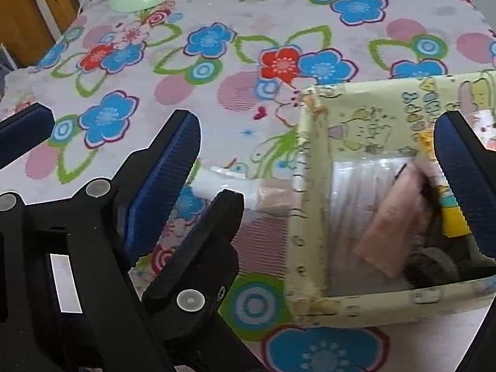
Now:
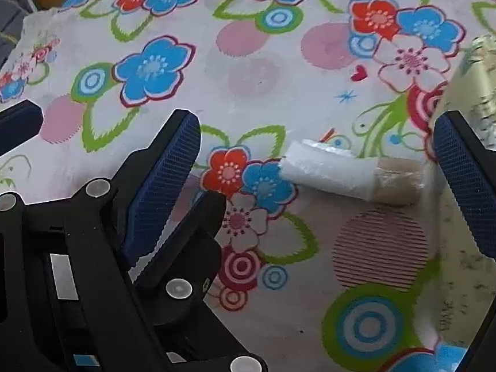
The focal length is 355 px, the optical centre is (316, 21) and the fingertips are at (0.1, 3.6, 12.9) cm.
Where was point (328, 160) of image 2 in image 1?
[227, 182]
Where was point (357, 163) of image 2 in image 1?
[247, 183]
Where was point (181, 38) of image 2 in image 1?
[129, 92]
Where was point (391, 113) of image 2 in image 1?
[281, 144]
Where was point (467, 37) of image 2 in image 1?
[357, 75]
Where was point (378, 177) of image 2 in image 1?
[259, 193]
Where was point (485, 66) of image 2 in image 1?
[308, 109]
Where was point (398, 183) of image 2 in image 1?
[275, 197]
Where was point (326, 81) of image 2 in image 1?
[234, 120]
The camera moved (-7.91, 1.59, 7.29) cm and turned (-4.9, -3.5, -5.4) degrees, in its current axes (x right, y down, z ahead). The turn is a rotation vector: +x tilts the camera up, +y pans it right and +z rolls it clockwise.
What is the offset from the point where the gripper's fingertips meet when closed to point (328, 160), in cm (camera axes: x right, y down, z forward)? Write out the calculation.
In image 1: (227, 182)
Lens distortion: too large to triangulate
Depth ≈ 21.1 cm
Right of the camera ≈ 0.8 cm
Down from the camera ≈ 8.7 cm
From the fingertips = (right, down, depth) − fingertips = (0.8, 8.7, 21.1) − (0.1, 3.6, 12.9) = (0.7, 5.1, 8.2) cm
Would the fingertips close on that exact spot? no
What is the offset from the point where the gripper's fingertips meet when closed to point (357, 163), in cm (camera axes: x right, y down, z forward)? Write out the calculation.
In image 1: (247, 183)
Lens distortion: too large to triangulate
Depth ≈ 21.1 cm
Right of the camera ≈ 2.6 cm
Down from the camera ≈ 8.9 cm
From the fingertips = (right, down, depth) − fingertips = (2.6, 8.9, 21.1) − (0.1, 3.6, 12.9) = (2.5, 5.3, 8.2) cm
Would the fingertips close on that exact spot? no
